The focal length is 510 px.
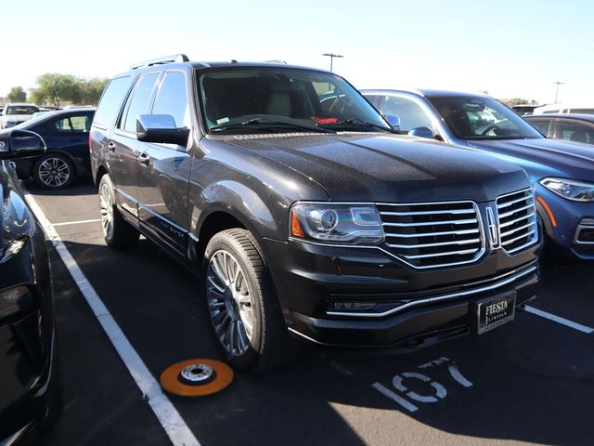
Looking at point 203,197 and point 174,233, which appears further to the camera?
point 174,233

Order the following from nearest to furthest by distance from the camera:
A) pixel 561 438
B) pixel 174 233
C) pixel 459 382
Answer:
pixel 561 438
pixel 459 382
pixel 174 233

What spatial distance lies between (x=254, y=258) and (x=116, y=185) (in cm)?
303

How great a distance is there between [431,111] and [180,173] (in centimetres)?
345

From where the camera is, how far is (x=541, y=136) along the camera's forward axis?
605cm

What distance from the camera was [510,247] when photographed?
116 inches

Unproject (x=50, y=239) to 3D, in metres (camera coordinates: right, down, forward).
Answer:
(-3.04, 0.20, 6.30)

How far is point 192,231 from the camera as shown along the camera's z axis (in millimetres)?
3543

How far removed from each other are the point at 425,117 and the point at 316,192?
393cm

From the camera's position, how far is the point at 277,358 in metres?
2.92

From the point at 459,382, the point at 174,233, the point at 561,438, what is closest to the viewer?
the point at 561,438

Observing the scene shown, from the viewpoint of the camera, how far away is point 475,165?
2994 mm

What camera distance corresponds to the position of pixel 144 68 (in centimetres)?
507

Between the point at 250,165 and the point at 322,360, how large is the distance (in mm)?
1395

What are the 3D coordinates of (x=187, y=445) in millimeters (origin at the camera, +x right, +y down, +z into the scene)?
(-543, 1106, 2547)

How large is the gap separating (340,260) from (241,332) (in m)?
0.96

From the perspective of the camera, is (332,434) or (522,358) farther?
(522,358)

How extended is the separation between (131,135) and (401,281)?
3282 mm

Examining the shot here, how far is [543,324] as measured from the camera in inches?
157

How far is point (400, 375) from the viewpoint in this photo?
10.6 ft

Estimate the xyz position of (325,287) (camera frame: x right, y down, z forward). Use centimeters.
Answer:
(14, 31, 247)

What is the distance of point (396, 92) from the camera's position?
6602 mm

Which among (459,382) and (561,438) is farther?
(459,382)
